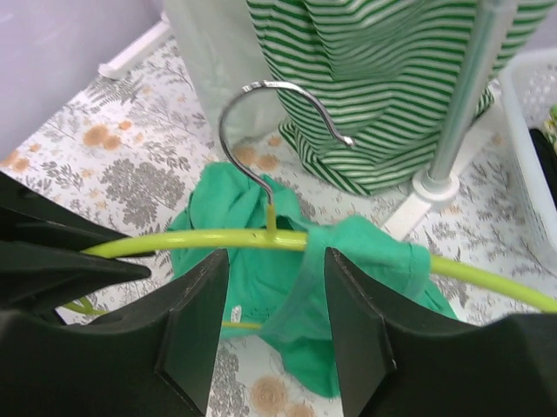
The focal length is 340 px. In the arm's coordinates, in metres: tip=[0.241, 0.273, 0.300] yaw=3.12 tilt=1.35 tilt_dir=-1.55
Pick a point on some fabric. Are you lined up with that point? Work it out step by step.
Fabric: pixel (277, 286)
Where the gripper would land if it went straight down: (293, 289)
Offset right in the picture ≈ -0.039 m
Offset up in the picture ≈ 0.046 m
Picture right, in the arm's axes = (cos(yaw), sin(yaw)) = (cos(3.12), sin(3.12)) = (-1.000, 0.022)
Picture up, in the arm's axes = (-sin(yaw), cos(yaw)) = (-0.022, -1.000)
Move = offset right × picture right + offset up × picture up = -0.039 × (-1.000, 0.022) + 0.046 × (-0.022, -1.000) = (0.038, -0.047) m
Goal = tip + move = (0.241, 0.273) + (0.038, -0.047) = (0.279, 0.226) m
Distance to move = √(0.038² + (-0.047)²) = 0.060 m
Lined up (within 0.02 m)? 0.060 ≥ 0.02, so no
